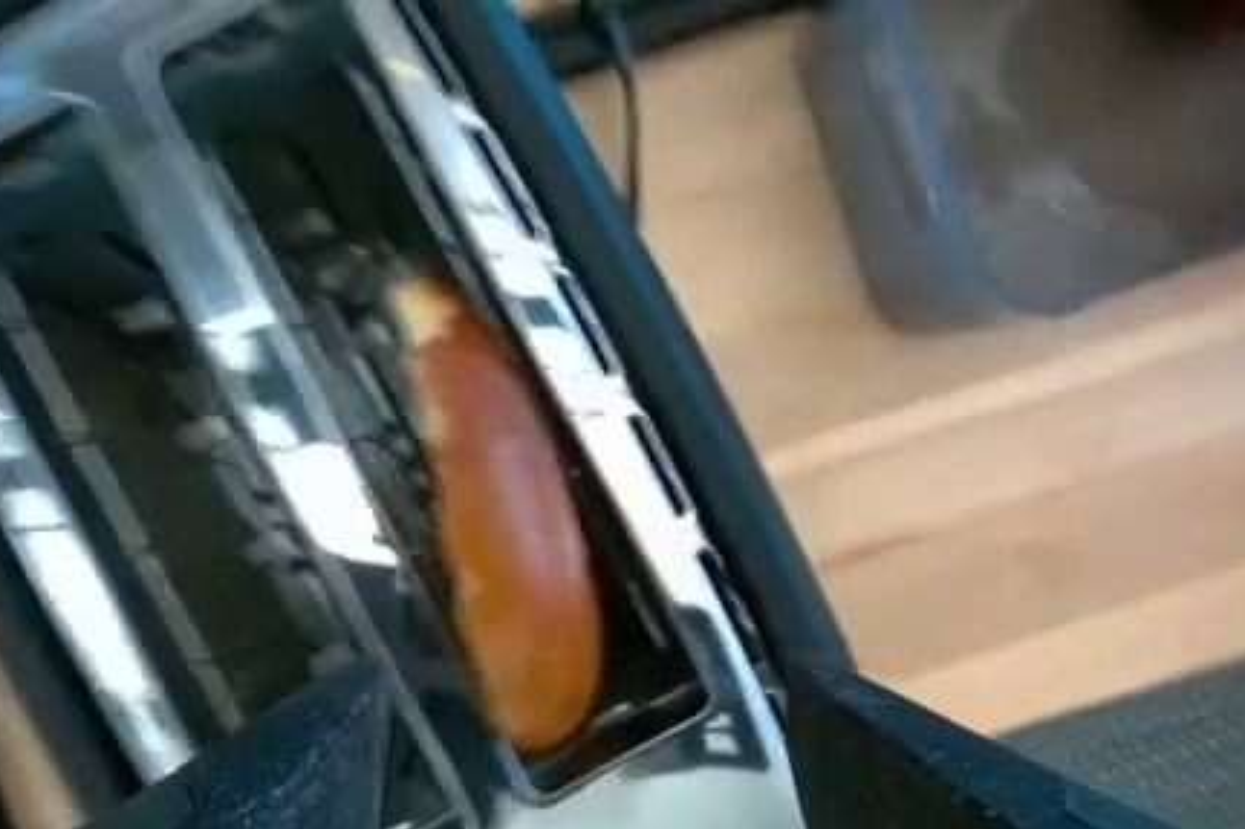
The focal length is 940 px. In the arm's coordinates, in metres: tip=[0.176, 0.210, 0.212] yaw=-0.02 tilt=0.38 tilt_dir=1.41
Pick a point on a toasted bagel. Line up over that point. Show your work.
Toasted bagel: at (504, 564)
Spot straight below the gripper: (548, 658)
Offset right in the image ≈ -0.006 m
Offset up in the image ≈ 0.015 m
Image right, in the arm's axes = (cos(yaw), sin(yaw)) = (cos(-0.02), sin(-0.02)) = (1.000, -0.020)
Image up, in the arm's axes = (-sin(yaw), cos(yaw)) = (0.020, 1.000)
Move = offset right · image right + offset up · image up = -0.006 · (1.000, -0.020) + 0.015 · (0.020, 1.000) = (-0.006, 0.015) m
Goal = tip + move = (0.176, 0.210) + (-0.006, 0.015) = (0.170, 0.225) m
Length of the move = √((-0.006)² + 0.015²) = 0.016 m
Lined up to begin with (within 0.02 m)? 0.016 < 0.02, so yes
